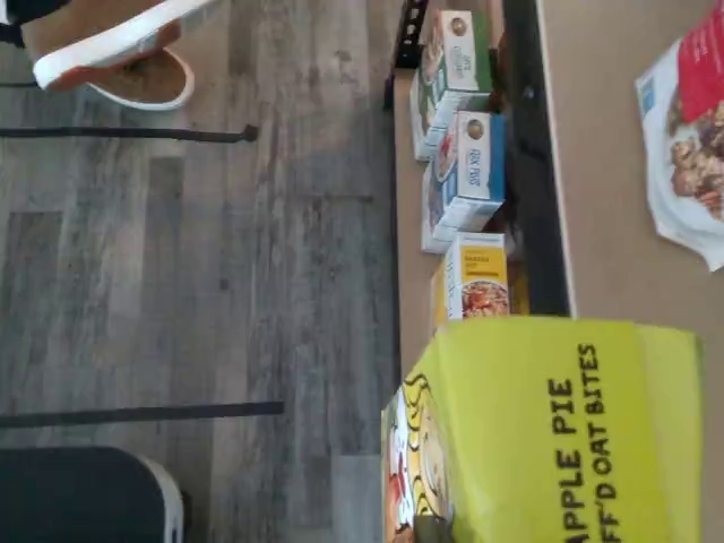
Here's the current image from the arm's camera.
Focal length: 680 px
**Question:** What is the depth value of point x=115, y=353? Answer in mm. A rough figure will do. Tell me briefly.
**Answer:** I'd estimate 1036 millimeters.

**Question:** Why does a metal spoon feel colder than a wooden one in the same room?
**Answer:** Metal conducts heat away from your hand faster than wood does.

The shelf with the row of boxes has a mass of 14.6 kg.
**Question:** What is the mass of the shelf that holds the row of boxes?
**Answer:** 14.6 kg

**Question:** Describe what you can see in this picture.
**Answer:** A yellow-green snack package is close to the camera above a shelf with a row of small boxes, with a bag on the surface to the right, a wood-look floor to the left and a person's shoes at the top left.

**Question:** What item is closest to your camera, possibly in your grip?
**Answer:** A yellow-green package of apple pie oat bites is closest, though no gripper fingers are clearly visible on it.

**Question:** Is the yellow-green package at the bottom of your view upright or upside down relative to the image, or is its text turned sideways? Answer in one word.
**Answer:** Sideways

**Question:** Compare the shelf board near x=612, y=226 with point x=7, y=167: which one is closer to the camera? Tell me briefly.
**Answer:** Pretty sure it's the shelf board near x=612, y=226.

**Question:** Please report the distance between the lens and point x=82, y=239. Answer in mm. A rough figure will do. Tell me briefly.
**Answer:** Point x=82, y=239 sits about 1090 millimeters away.

